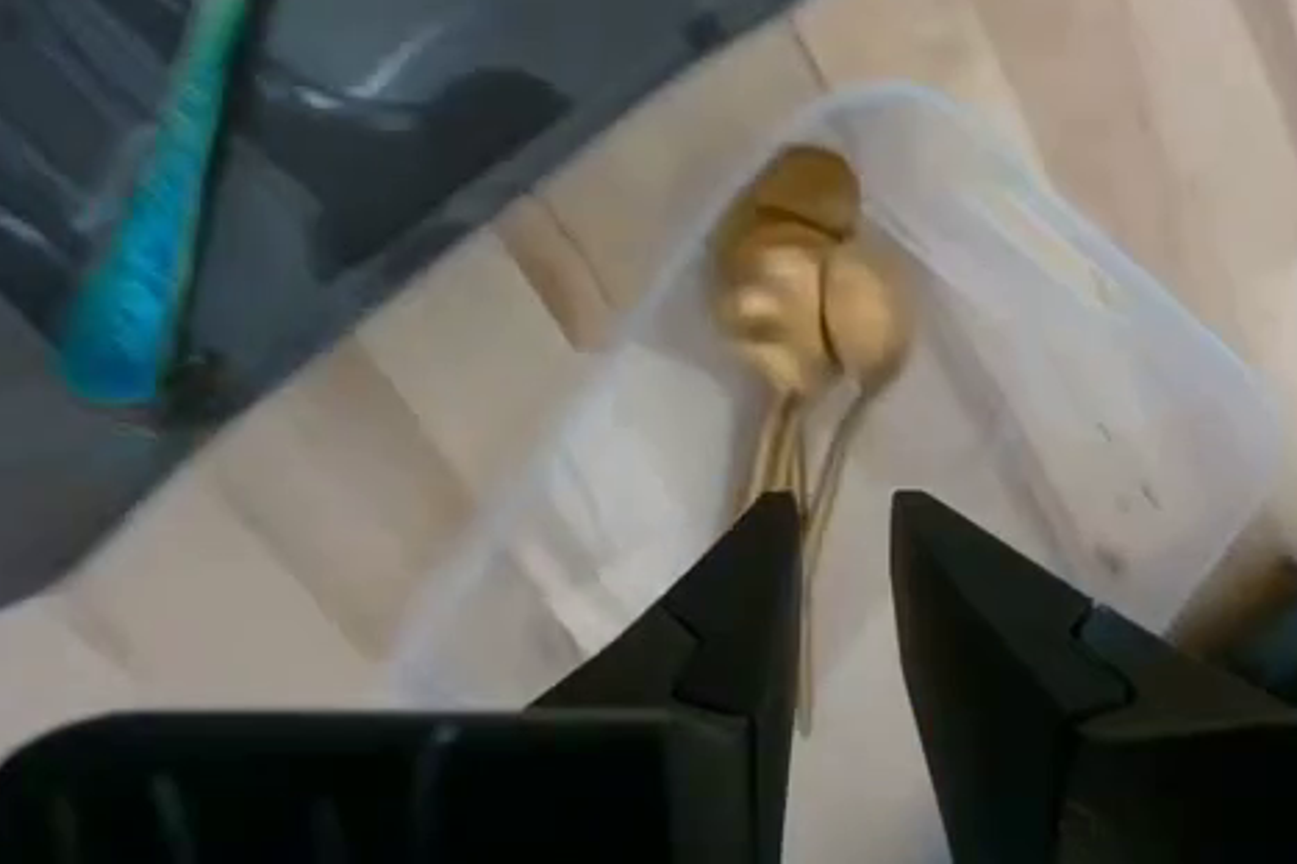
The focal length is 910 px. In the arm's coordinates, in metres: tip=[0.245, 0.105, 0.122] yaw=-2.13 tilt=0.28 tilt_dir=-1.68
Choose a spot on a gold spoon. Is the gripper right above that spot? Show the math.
Gold spoon: at (867, 309)
Spot straight below the gripper: (679, 320)
Error right in the picture ≈ 0.045 m
Error up in the picture ≈ 0.005 m
Picture right, in the arm's axes = (cos(yaw), sin(yaw)) = (cos(-2.13), sin(-2.13)) = (-0.531, -0.848)
Picture up, in the arm's axes = (-sin(yaw), cos(yaw)) = (0.848, -0.531)
Move = error right × picture right + error up × picture up = 0.045 × (-0.531, -0.848) + 0.005 × (0.848, -0.531) = (-0.020, -0.041) m
New position = tip + move = (0.245, 0.105) + (-0.020, -0.041) = (0.225, 0.064) m
Distance to move = √((-0.020)² + (-0.041)²) = 0.046 m
Lined up (within 0.02 m)? 0.046 ≥ 0.02, so no
